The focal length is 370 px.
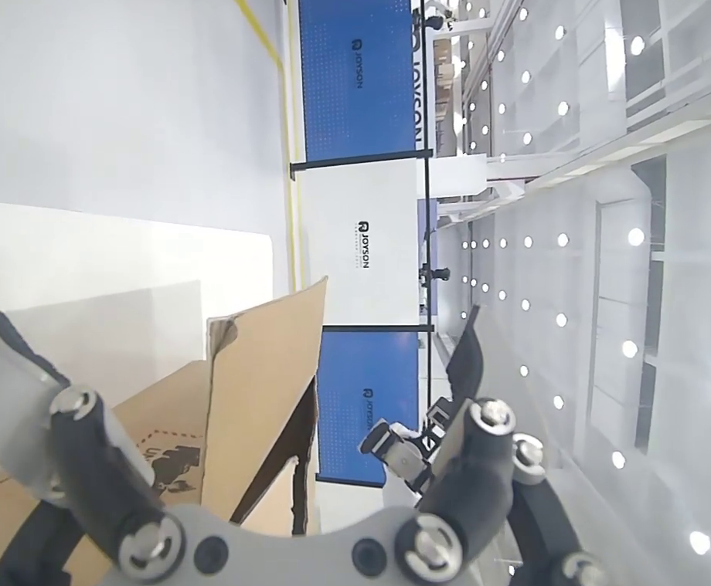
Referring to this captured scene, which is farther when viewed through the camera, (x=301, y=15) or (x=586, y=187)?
(x=586, y=187)

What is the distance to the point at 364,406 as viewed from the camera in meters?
3.314

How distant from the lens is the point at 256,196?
7.681 feet

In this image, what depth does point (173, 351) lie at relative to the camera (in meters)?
0.413

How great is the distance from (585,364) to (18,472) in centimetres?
745.5

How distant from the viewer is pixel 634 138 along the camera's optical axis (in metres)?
4.860

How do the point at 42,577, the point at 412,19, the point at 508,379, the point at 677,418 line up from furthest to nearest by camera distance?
the point at 677,418, the point at 412,19, the point at 508,379, the point at 42,577

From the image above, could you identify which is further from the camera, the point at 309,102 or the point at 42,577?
the point at 309,102

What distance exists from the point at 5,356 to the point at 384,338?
3189 mm

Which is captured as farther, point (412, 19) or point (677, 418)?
point (677, 418)

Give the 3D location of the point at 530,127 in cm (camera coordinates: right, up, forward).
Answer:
(284.1, 271.0, 645.6)

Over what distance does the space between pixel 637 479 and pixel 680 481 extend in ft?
2.134

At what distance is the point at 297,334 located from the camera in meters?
0.262

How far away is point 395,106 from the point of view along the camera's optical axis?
2923 millimetres

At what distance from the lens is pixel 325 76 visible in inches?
116.17

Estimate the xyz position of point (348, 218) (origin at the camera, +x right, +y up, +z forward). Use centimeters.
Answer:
(-5.6, 61.5, 308.6)

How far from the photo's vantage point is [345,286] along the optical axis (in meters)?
3.181

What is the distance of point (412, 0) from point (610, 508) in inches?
271.90

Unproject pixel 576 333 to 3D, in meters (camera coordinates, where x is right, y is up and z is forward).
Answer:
(3.592, -0.657, 6.577)

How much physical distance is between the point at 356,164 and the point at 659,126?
150.88 inches

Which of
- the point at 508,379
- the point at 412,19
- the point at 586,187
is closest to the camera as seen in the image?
the point at 508,379

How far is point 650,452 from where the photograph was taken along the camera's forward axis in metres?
5.273

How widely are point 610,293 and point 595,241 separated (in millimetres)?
859
